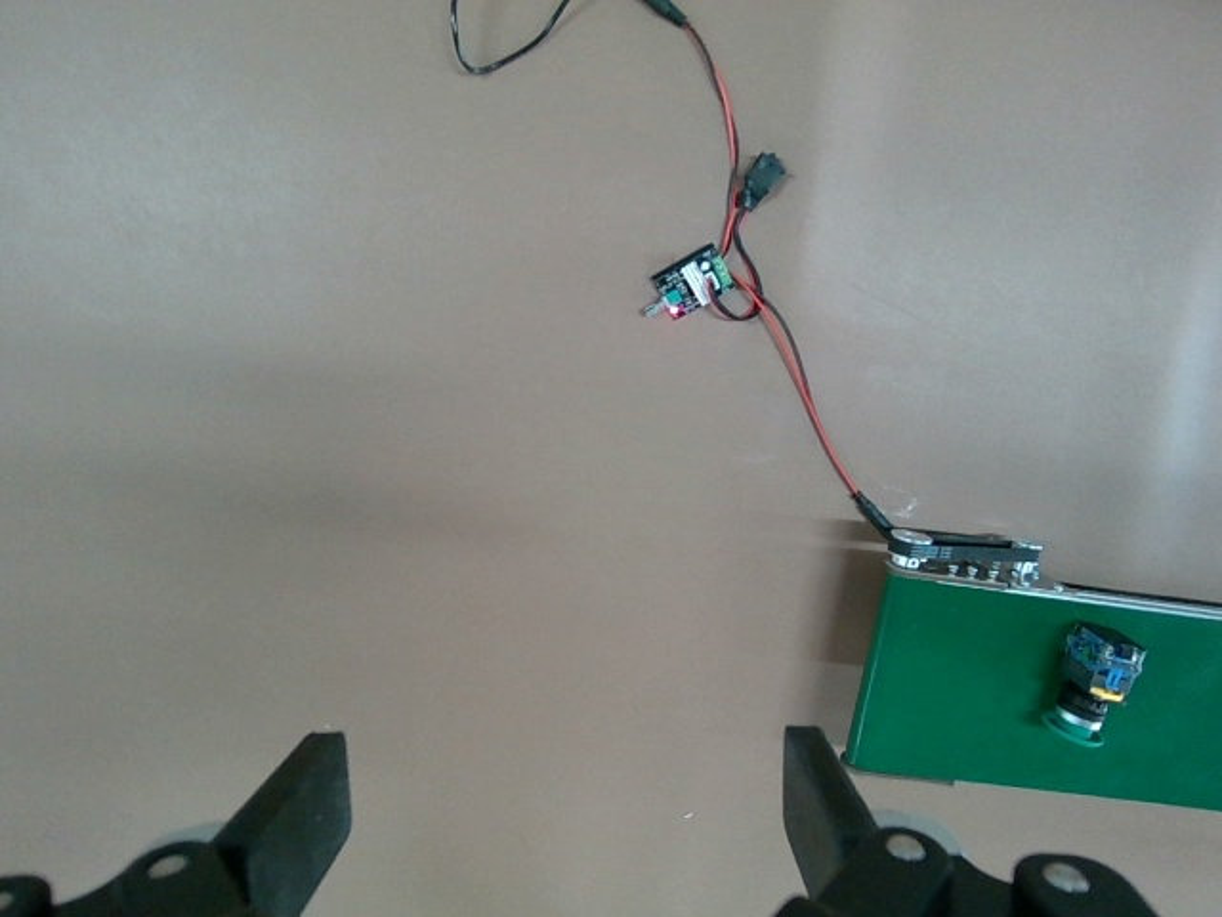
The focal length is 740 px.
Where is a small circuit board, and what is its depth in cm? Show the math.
Pixel: (697, 277)
Endpoints: (648, 307), (725, 264)
Apparent span = √((725 − 648)² + (307 − 264)²) = 88 px
Actual span ≈ 6.1 cm
Depth = focal length × actual span ÷ apparent span = 740 × 6.1 ÷ 88 = 51.3 cm
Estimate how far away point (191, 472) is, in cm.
54.6
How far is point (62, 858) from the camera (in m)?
0.609
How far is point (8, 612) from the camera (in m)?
0.564
